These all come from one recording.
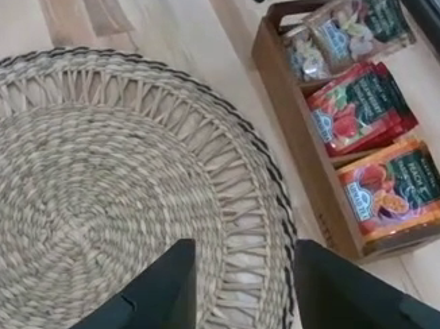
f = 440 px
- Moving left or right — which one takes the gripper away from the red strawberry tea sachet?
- Left
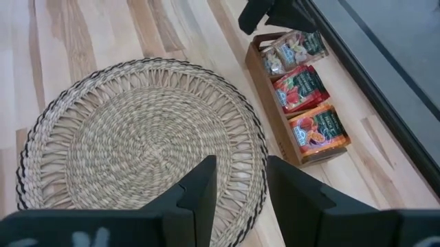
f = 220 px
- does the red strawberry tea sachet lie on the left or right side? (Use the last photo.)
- Right
